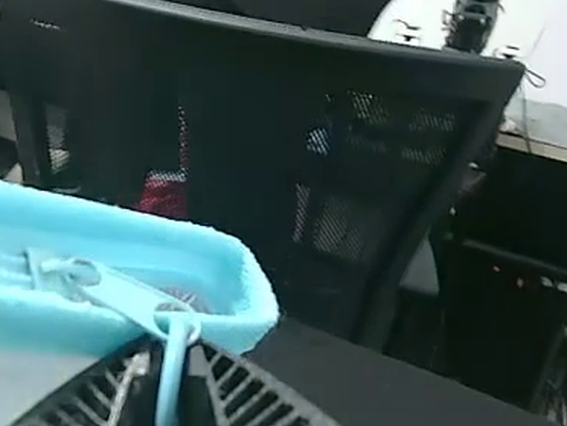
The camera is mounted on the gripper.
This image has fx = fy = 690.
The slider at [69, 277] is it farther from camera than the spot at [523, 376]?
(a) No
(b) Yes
(a)

